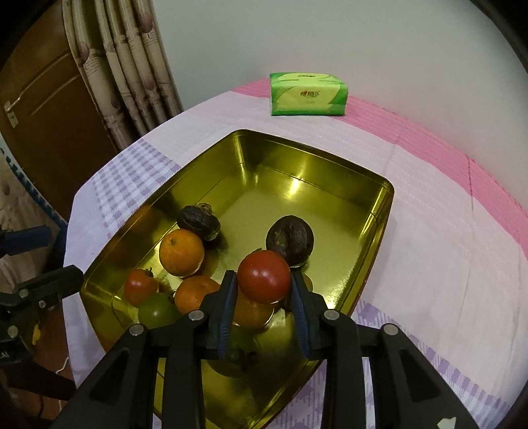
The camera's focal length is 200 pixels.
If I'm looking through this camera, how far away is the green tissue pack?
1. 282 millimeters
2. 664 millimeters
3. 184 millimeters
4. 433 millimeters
1
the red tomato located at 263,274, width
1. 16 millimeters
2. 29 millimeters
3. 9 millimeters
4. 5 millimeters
2
